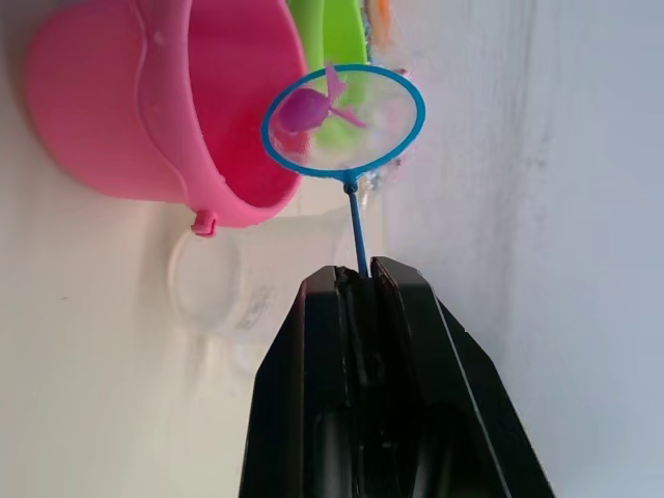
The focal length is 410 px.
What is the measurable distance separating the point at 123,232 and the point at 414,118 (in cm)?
16.1

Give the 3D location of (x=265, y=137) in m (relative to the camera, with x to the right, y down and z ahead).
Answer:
(-0.027, -0.043, 0.163)

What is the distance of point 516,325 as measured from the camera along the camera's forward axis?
742 millimetres

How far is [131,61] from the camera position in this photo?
13.5 cm

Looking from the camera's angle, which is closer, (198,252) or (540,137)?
(198,252)

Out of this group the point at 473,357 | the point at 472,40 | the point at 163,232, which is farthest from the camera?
the point at 472,40

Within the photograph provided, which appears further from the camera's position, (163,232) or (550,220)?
(550,220)

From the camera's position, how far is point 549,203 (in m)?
0.665

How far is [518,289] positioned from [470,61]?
0.395 m

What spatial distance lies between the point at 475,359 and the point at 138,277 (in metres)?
0.211

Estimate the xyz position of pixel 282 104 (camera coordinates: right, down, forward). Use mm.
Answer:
(-21, -60, 172)

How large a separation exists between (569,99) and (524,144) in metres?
0.087

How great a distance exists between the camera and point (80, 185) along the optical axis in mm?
191

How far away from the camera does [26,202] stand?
16.9 centimetres

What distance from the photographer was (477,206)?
700 mm

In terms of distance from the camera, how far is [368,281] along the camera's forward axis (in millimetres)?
82

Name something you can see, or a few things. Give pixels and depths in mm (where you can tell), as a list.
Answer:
- tiny magenta plastic fish (307, 107): 178 mm
- small round blue-rimmed net (342, 117)

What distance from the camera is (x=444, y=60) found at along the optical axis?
638 mm
